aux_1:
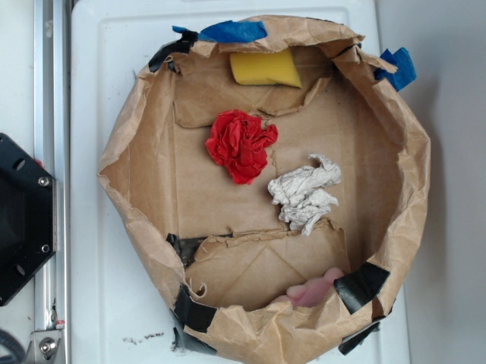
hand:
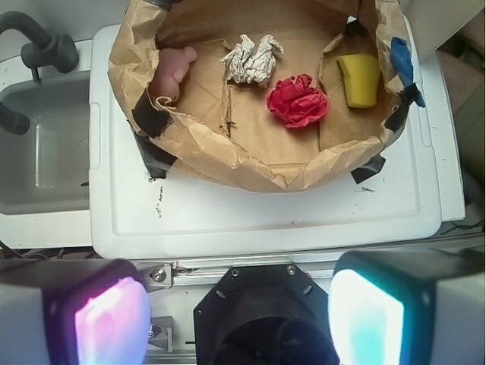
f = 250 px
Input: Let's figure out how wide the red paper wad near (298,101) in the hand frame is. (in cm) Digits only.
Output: 4.5
